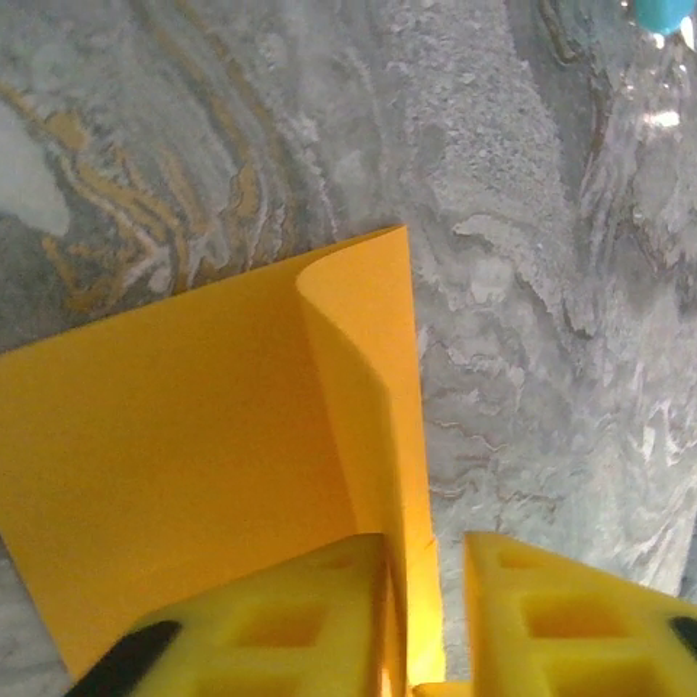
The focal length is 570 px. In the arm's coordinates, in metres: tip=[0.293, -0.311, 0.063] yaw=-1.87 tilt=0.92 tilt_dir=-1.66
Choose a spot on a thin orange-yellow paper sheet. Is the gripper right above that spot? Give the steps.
Thin orange-yellow paper sheet: at (176, 446)
Going straight down, the gripper lands at: (274, 489)
Offset right in the picture ≈ -0.017 m
Offset up in the picture ≈ 0.016 m
Picture right, in the arm's axes = (cos(yaw), sin(yaw)) = (cos(-1.87), sin(-1.87)) = (-0.295, -0.956)
Picture up, in the arm's axes = (-sin(yaw), cos(yaw)) = (0.956, -0.295)
Move = offset right * picture right + offset up * picture up = -0.017 * (-0.295, -0.956) + 0.016 * (0.956, -0.295) = (0.020, 0.012) m
New position = tip + move = (0.293, -0.311) + (0.020, 0.012) = (0.313, -0.299) m
Length of the move = sqrt(0.020^2 + 0.012^2) = 0.023 m
Lined up (within 0.02 m)? 0.023 >= 0.02, so no
